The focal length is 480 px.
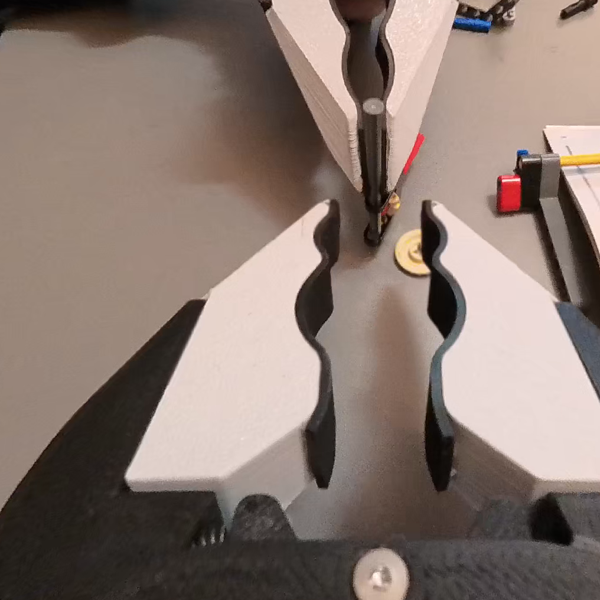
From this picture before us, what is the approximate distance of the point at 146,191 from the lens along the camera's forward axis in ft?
0.731

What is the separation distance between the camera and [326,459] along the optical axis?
0.144 metres

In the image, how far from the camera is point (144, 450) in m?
0.074

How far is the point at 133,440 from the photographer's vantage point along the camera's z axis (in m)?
0.075

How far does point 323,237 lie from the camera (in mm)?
118

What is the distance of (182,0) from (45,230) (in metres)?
0.164

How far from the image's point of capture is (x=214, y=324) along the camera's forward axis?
0.092 meters

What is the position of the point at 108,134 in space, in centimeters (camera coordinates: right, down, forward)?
(-9.0, -8.2, 24.2)

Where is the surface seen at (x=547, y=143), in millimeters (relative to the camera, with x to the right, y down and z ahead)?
(116, -73, 199)

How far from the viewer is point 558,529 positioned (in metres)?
0.060

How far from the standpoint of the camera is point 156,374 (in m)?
0.084

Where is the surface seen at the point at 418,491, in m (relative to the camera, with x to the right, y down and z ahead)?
(0.039, 0.059, 0.153)

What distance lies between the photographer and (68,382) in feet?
0.621
